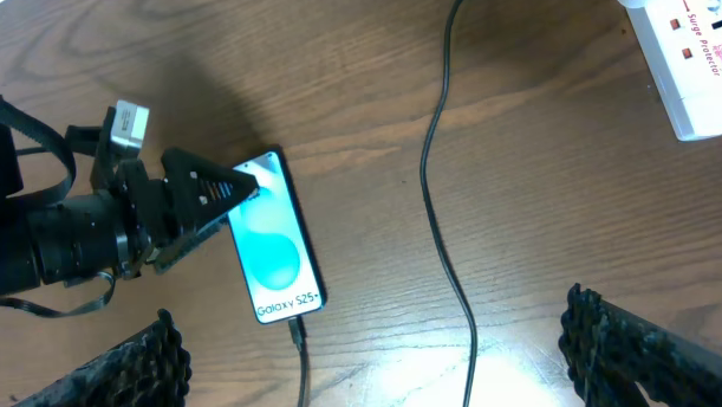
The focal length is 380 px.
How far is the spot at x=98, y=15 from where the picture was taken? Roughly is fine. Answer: The camera is 45 centimeters from the spot at x=98, y=15.
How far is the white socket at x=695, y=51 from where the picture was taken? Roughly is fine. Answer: The camera is 26 centimeters from the white socket at x=695, y=51.
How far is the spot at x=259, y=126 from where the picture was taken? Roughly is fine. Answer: The camera is 38 centimeters from the spot at x=259, y=126.
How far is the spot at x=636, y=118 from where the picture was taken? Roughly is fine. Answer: The camera is 29 centimeters from the spot at x=636, y=118.
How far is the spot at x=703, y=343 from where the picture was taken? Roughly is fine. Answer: The camera is 27 centimeters from the spot at x=703, y=343.
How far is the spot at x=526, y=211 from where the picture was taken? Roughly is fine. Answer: The camera is 31 centimeters from the spot at x=526, y=211.
